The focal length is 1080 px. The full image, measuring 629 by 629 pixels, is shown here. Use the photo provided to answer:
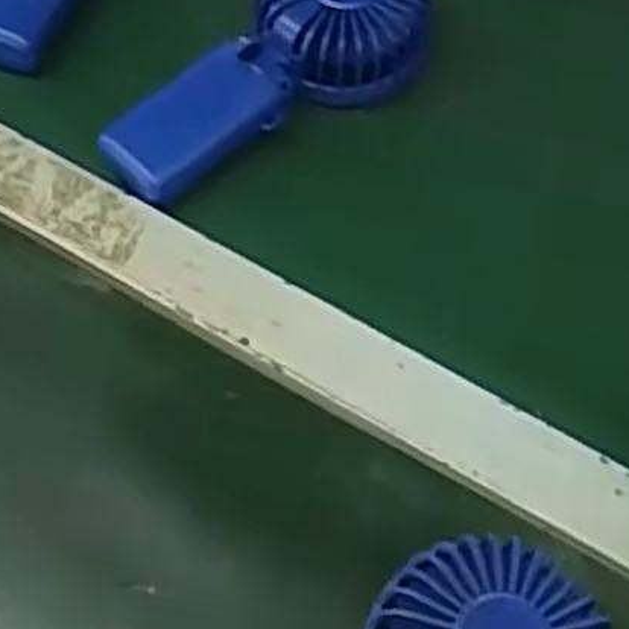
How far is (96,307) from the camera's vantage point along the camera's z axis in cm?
46.9

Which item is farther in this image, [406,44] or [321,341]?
[406,44]

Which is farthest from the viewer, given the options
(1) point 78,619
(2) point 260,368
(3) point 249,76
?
(3) point 249,76

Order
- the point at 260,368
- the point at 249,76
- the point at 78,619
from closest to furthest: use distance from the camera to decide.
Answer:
the point at 78,619 → the point at 260,368 → the point at 249,76

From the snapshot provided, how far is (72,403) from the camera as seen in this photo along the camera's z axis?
45.0 cm

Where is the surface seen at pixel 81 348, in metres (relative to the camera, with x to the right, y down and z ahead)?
(-0.100, 0.015, 0.460)

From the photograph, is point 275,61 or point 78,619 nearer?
point 78,619

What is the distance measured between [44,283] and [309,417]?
0.13 m

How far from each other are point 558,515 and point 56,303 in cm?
23.1

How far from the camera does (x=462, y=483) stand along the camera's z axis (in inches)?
17.62

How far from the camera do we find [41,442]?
44.2cm

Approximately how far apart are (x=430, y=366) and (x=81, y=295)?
15.6 cm

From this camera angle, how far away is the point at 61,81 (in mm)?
537

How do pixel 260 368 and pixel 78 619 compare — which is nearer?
pixel 78 619

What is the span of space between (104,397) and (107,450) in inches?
0.93

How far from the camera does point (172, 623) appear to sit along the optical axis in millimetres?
413

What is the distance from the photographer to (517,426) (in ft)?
1.50

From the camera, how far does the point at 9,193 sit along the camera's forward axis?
0.49 meters

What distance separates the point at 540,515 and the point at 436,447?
5.0 cm

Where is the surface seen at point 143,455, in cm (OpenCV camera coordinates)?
(-7.1, 5.8, 44.1)

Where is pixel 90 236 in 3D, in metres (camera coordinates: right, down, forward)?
(-0.101, -0.035, 0.483)

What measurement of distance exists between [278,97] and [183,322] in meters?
0.12

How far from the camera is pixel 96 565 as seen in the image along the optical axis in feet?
1.37
